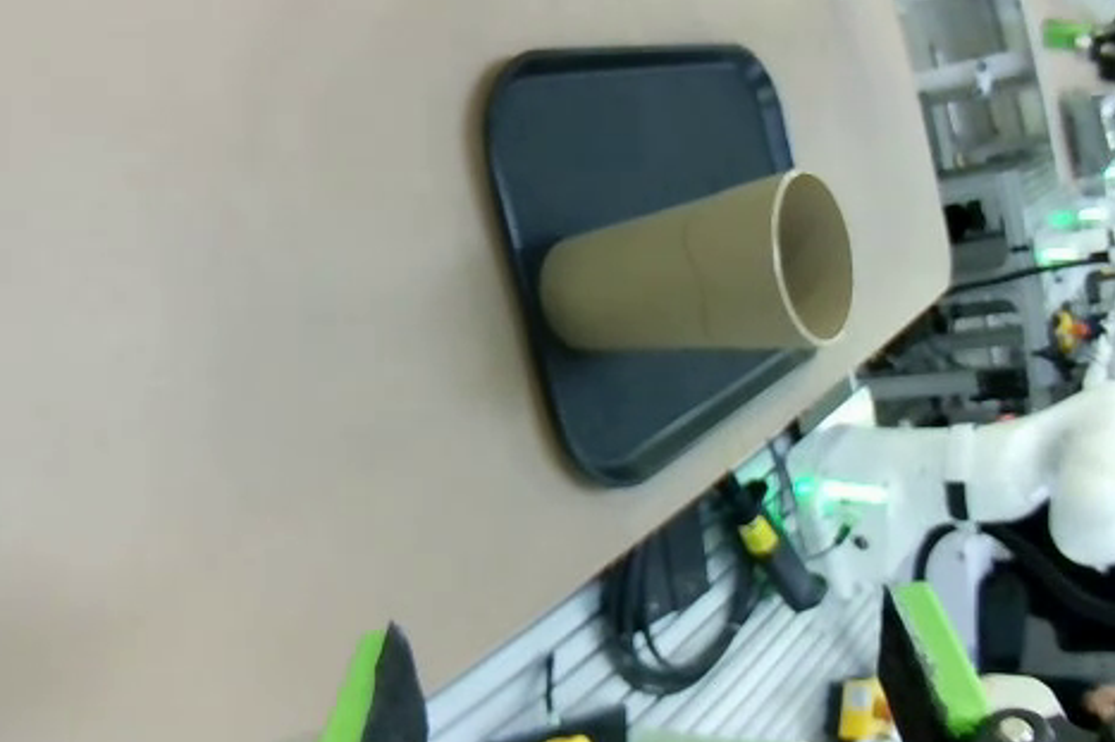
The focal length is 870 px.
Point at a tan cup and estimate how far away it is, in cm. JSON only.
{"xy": [688, 270], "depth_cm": 40.8}
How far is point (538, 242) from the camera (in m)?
0.49
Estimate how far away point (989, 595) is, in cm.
217.7
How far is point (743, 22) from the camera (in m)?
0.70
